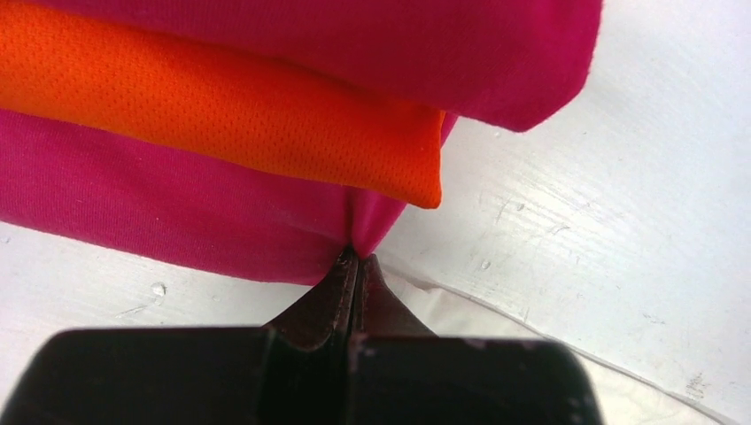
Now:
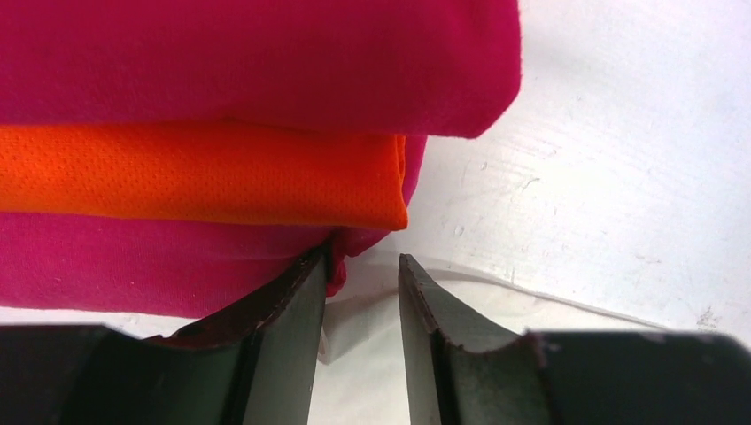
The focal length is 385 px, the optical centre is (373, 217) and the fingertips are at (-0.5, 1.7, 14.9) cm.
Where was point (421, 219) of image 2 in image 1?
[453, 248]
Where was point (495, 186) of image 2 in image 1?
[527, 228]
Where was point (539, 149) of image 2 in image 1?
[574, 199]
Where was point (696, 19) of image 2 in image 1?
[737, 101]
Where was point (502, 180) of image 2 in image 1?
[535, 223]
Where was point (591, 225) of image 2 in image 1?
[607, 278]
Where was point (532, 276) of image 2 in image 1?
[544, 318]
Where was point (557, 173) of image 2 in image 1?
[586, 224]
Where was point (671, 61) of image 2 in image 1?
[710, 138]
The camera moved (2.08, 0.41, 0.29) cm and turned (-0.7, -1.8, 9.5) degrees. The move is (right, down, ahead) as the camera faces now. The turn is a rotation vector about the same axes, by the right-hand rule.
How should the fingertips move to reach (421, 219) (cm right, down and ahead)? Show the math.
Same point in image 1: (453, 248)
Lens distortion: small
Without the rotation = (453, 248) rotated by (0.7, 1.8, -9.5) degrees = (469, 229)
Parallax in x = 469 - 421 = 48 px
Pixels from centre = 469 - 373 = 96 px
Depth = (focal length * move right - pixels from centre * move ahead) / parallax = (385 * 2.08 - 96 * 0.29) / 48 = (800.8 - 27.84) / 48 = 772.96 / 48 = 16.1 cm
Right of the camera = (x - centre x) * depth / focal length = (421 - 373) * 16.1 / 385 = 2.0 cm
Down from the camera = (y - centre y) * depth / focal length = (219 - 217) * 16.1 / 385 = 0.1 cm
From the fingertips = (right, down, depth) - fingertips = (2.0, 0.1, 16.1) - (-0.5, 1.7, 14.9) = (2.5, -1.6, 1.2) cm
Between the fingers? no
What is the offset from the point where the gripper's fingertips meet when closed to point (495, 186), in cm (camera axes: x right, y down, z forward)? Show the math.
Same point in image 1: (527, 228)
Lens distortion: small
Without the rotation = (527, 228) rotated by (0.7, 1.8, -9.5) degrees = (540, 197)
Parallax in x = 540 - 495 = 45 px
Pixels from centre = 540 - 373 = 167 px
Depth = (focal length * move right - pixels from centre * move ahead) / parallax = (385 * 2.08 - 167 * 0.29) / 45 = (800.8 - 48.43) / 45 = 752.37 / 45 = 16.7 cm
Right of the camera = (x - centre x) * depth / focal length = (495 - 373) * 16.7 / 385 = 5.3 cm
Down from the camera = (y - centre y) * depth / focal length = (186 - 217) * 16.7 / 385 = -1.3 cm
From the fingertips = (right, down, depth) - fingertips = (5.3, -1.3, 16.7) - (-0.5, 1.7, 14.9) = (5.8, -3.0, 1.8) cm
Between the fingers? no
